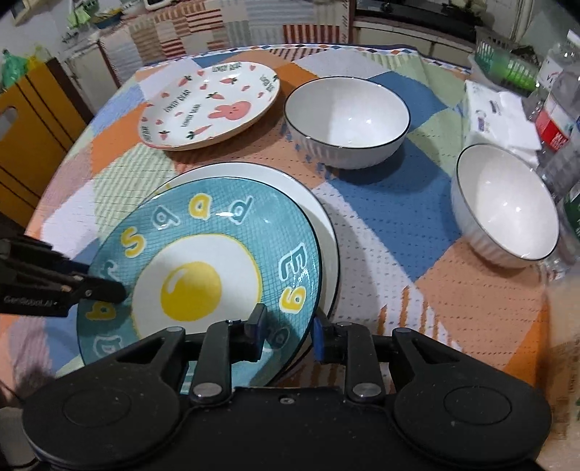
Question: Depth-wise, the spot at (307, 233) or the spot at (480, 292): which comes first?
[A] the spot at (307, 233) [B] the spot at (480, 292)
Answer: A

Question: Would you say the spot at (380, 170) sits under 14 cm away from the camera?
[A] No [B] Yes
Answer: A

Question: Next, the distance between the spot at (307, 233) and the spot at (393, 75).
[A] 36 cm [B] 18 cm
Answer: A

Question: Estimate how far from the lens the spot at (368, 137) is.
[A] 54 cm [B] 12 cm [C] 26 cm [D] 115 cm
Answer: C

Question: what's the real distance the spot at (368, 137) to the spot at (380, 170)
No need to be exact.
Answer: 4 cm

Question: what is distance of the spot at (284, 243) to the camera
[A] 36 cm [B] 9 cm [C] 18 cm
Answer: C

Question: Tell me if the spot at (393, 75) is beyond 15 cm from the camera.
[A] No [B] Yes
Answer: B

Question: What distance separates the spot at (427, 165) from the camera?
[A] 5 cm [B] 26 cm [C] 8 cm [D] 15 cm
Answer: B

